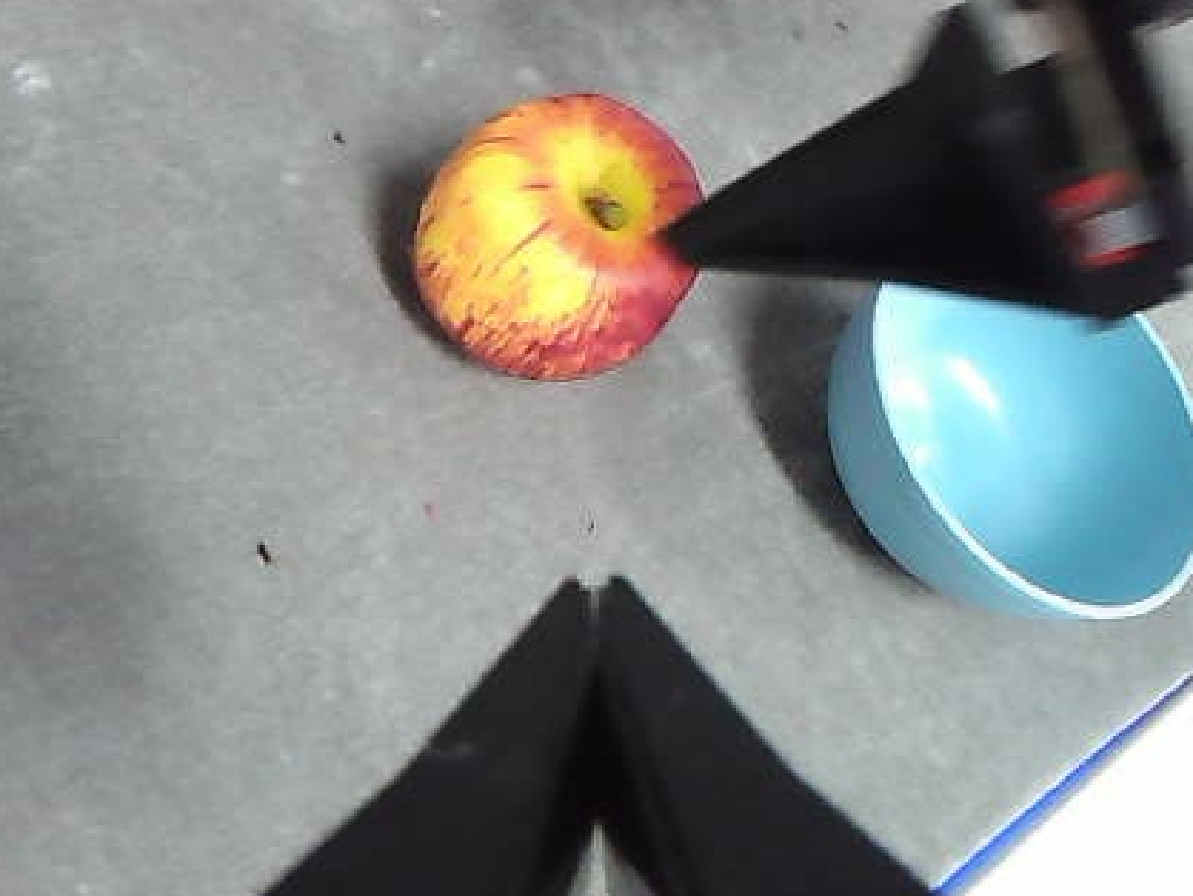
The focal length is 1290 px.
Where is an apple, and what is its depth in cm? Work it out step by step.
Position in the image: (549, 272)
Opposite edges: (477, 358), (640, 114)
Size in the image = √((640 − 477)² + (358 − 114)²) = 293 px
Real size ≈ 7.6 cm
Distance from the camera = focal length × real size / size in the image = 1290 × 7.6 / 293 = 33.5 cm
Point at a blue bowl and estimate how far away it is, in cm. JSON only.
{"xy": [1017, 449], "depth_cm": 42.2}
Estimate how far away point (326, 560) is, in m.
0.316
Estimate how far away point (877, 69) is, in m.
0.496
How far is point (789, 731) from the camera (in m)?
0.353
